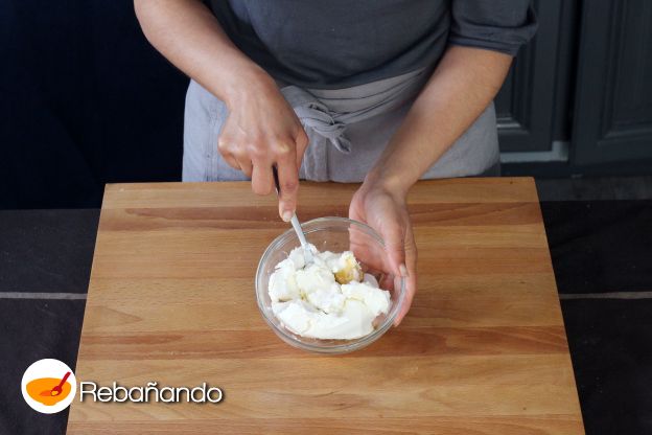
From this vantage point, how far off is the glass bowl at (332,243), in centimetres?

Somewhere near 151.0 cm.

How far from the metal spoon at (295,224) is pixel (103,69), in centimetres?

Around 85.2 cm.

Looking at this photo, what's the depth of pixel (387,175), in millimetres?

Roughly 1524 mm.

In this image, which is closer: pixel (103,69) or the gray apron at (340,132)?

The gray apron at (340,132) is closer.

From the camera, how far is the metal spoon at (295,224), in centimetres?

Somewhere near 145.5 cm.

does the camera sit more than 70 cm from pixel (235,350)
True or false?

True

